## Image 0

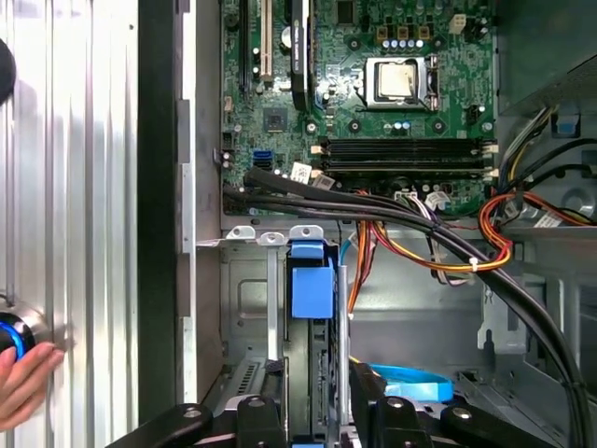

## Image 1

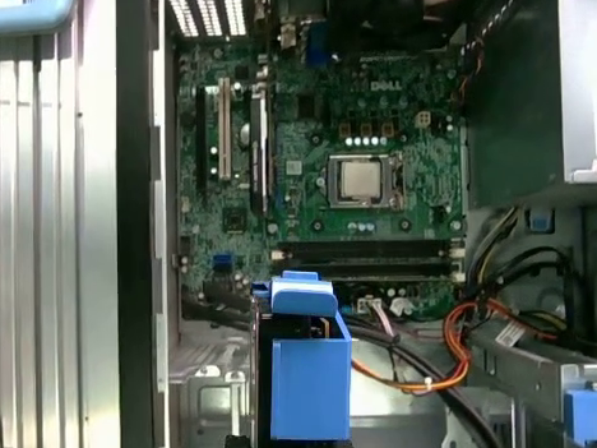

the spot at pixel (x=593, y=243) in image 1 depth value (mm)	440
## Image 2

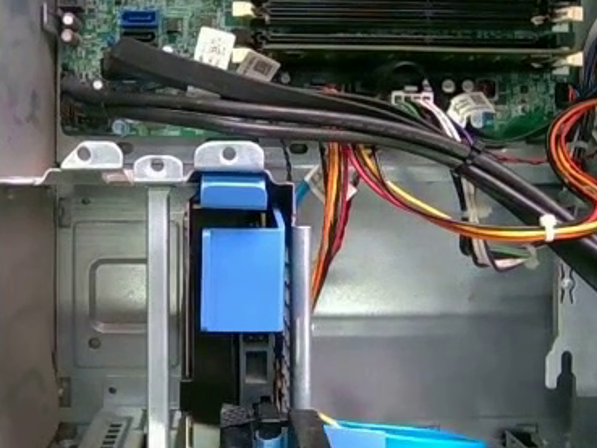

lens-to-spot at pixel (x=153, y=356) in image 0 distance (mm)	175
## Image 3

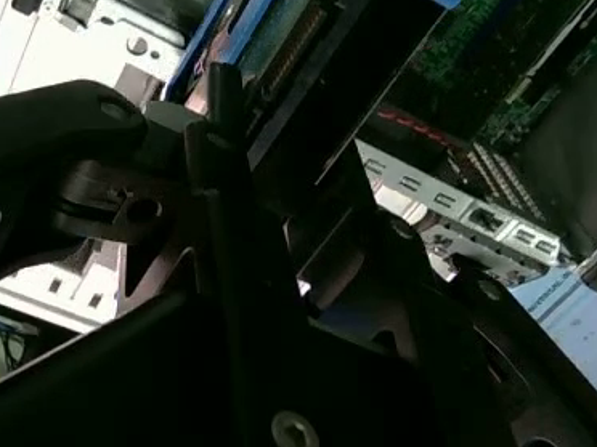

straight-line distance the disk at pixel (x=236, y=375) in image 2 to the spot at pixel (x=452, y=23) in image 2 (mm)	207
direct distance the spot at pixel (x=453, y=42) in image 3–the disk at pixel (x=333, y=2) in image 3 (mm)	355
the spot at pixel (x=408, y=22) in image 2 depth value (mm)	296
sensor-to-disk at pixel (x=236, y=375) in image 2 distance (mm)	165
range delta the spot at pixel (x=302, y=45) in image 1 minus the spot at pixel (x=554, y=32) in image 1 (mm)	126
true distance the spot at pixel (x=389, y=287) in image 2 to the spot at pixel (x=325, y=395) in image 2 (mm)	62
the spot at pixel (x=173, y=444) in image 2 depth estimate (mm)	169
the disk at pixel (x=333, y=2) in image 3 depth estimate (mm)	122
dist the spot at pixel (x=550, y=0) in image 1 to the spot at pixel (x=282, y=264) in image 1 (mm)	256
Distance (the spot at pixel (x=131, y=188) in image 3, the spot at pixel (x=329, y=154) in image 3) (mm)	46
